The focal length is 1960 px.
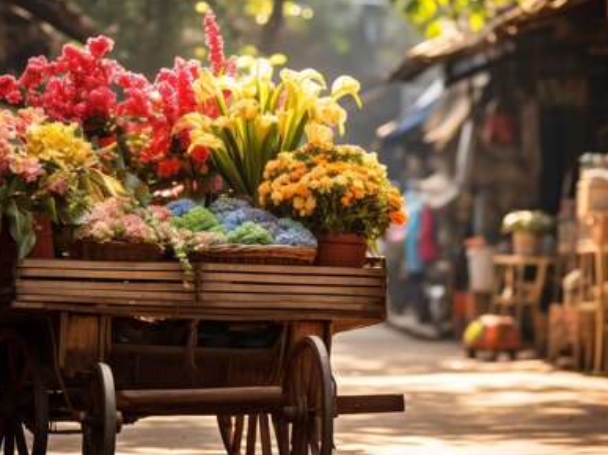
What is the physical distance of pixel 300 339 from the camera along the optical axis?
984 centimetres

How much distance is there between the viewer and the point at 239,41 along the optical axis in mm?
35997

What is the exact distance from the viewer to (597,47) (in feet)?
88.6

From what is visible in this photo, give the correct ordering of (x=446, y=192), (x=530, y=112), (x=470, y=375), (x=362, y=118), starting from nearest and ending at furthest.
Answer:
(x=470, y=375) < (x=530, y=112) < (x=446, y=192) < (x=362, y=118)

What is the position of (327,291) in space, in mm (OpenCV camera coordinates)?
(118, 319, 9834)

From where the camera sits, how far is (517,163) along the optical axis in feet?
105

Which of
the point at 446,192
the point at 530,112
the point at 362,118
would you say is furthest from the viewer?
the point at 362,118

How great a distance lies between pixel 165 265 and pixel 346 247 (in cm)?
103

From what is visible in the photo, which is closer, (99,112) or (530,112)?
(99,112)

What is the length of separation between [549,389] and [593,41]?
800cm

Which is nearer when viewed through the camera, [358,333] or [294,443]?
[294,443]

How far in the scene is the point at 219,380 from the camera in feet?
33.4

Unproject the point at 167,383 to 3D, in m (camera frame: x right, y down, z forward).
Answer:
(-0.70, 0.80, 10.04)

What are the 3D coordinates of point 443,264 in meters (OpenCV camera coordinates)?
(2.77, 0.73, 38.90)

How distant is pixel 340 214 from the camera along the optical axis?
10.0m

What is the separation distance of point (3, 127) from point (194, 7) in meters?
25.8

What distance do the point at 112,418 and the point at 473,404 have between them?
939 cm

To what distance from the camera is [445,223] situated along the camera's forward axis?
37498 millimetres

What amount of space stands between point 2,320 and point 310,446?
5.93 ft

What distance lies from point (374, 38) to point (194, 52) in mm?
35193

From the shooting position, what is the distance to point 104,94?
1076 centimetres

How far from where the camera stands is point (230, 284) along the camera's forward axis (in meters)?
9.62

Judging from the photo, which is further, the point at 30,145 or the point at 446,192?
the point at 446,192
